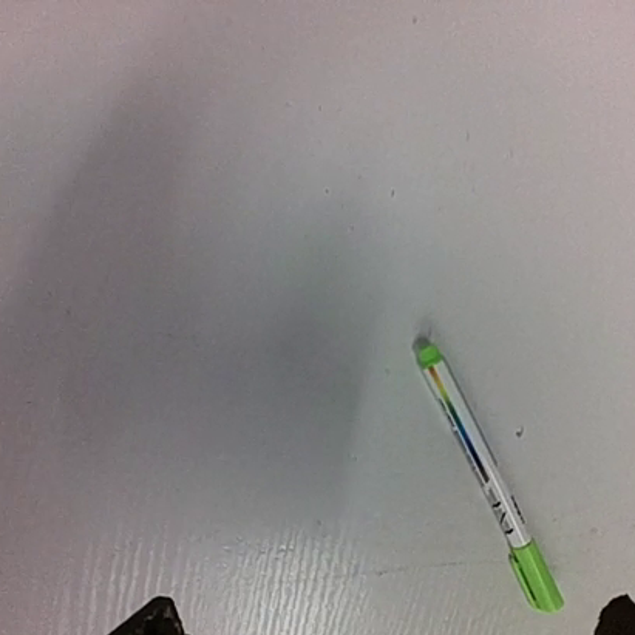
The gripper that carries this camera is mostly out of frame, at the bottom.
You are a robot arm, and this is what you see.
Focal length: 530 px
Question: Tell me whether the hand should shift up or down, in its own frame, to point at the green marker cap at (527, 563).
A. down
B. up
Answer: A. down

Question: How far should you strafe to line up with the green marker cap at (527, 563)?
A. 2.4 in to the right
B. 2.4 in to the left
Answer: A. 2.4 in to the right

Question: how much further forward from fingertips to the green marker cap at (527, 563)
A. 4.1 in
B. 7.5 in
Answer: A. 4.1 in

